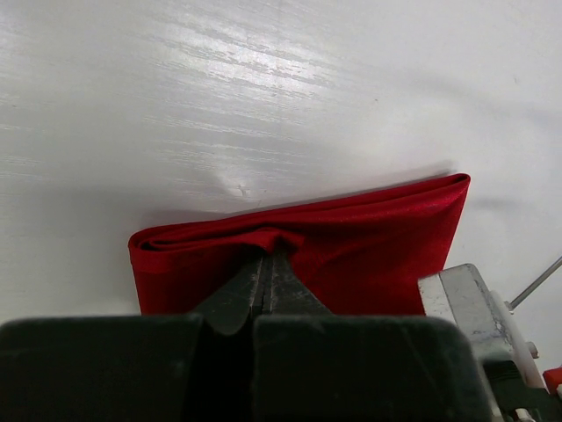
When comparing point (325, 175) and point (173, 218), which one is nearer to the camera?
point (173, 218)

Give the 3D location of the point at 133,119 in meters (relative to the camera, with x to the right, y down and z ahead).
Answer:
(-0.047, -0.030, 0.106)

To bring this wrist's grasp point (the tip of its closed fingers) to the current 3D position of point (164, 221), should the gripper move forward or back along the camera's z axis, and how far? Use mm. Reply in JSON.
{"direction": "back", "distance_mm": 23}

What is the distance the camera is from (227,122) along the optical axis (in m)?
0.121

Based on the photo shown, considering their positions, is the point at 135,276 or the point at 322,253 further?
the point at 322,253

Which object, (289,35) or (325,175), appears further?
(325,175)

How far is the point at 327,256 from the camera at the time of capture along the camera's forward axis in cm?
17.0

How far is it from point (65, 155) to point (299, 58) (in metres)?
0.083

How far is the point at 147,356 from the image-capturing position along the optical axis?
0.103 ft

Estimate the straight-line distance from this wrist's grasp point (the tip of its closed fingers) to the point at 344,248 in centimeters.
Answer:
4.2

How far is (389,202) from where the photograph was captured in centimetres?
17.0

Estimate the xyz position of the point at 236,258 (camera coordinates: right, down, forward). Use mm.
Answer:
(-19, 18, 141)

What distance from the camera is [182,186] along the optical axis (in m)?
0.124

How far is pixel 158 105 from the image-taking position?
10.8 centimetres

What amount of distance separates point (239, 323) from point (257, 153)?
7.7 cm

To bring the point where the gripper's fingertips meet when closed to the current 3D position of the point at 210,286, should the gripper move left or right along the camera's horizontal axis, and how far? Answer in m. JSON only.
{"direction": "left", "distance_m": 0.025}

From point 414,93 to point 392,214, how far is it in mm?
57

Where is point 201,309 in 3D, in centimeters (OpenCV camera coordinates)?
(-2.0, 2.2, 8.2)

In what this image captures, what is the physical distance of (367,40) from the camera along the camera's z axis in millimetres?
131

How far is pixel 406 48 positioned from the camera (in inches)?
5.56

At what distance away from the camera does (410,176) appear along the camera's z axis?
17.8cm

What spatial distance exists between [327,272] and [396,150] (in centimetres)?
6.9

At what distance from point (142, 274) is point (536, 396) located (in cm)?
13.7

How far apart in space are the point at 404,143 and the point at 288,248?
0.248 ft

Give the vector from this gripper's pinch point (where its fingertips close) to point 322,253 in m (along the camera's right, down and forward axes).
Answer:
(0.025, 0.002, 0.018)
